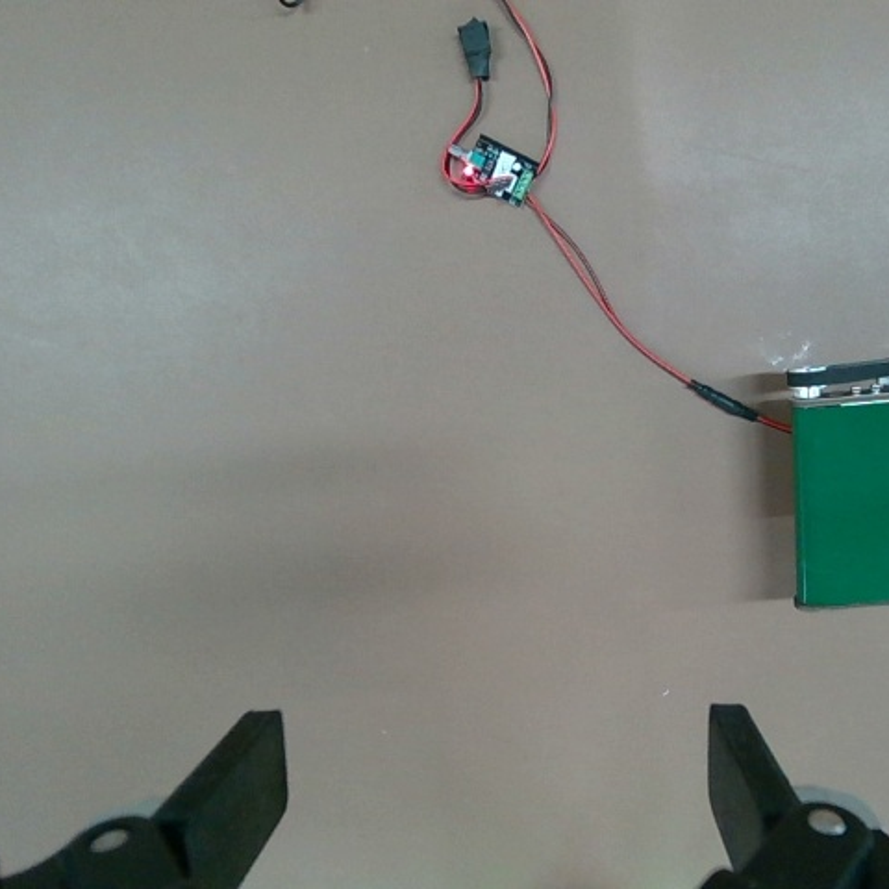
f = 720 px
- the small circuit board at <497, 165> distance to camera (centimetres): 53
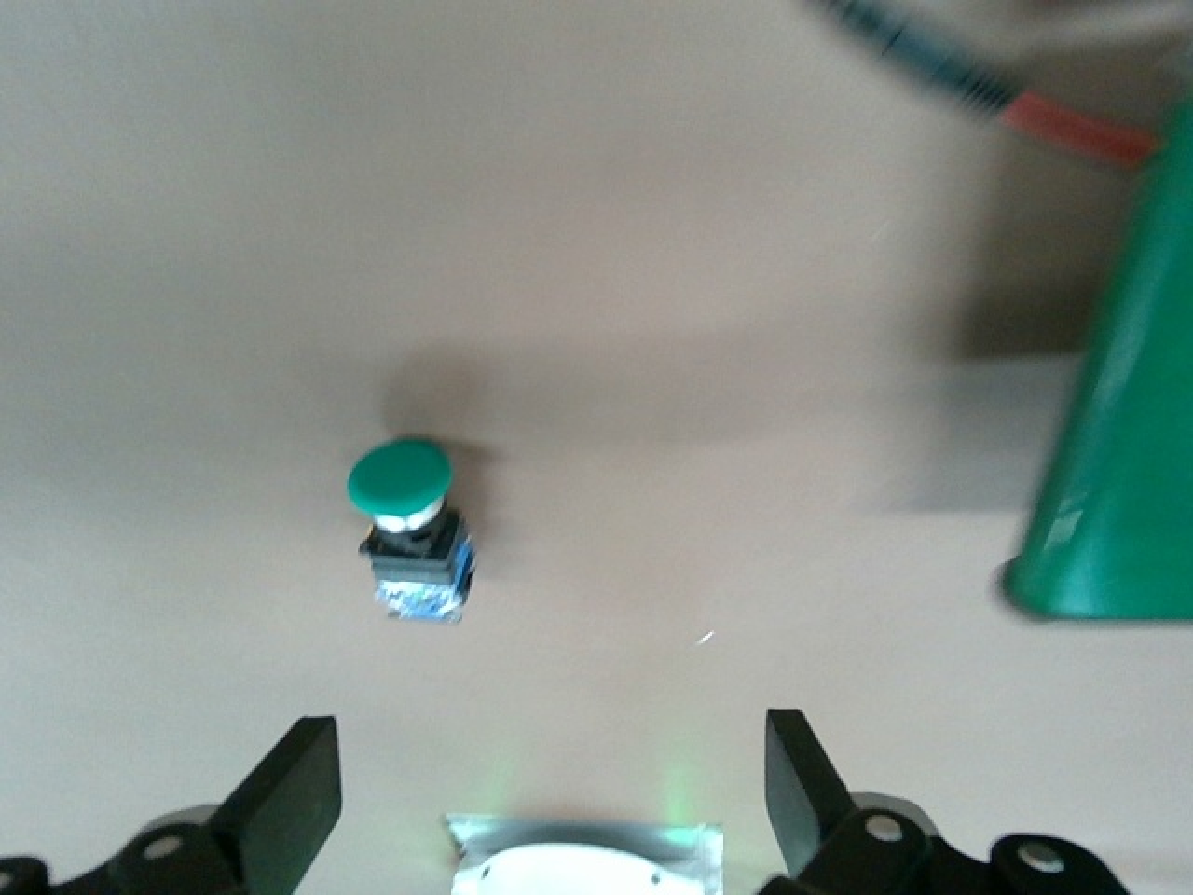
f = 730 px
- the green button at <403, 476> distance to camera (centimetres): 27
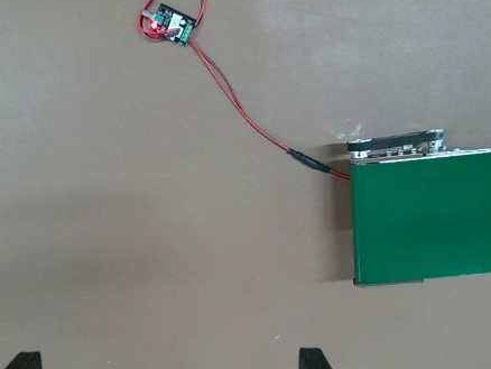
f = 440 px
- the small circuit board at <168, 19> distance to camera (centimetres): 53
